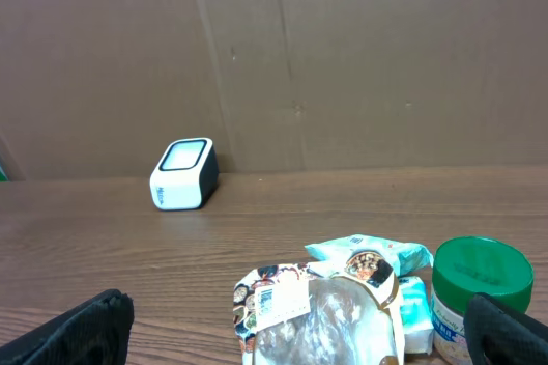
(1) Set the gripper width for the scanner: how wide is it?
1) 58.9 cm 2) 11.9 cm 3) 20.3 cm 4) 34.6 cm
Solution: 2
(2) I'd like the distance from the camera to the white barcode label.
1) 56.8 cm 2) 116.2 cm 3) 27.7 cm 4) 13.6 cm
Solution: 3
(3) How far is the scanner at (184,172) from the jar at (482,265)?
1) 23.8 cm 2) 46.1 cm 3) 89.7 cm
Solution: 2
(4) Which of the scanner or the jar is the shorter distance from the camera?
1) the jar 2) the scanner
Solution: 1
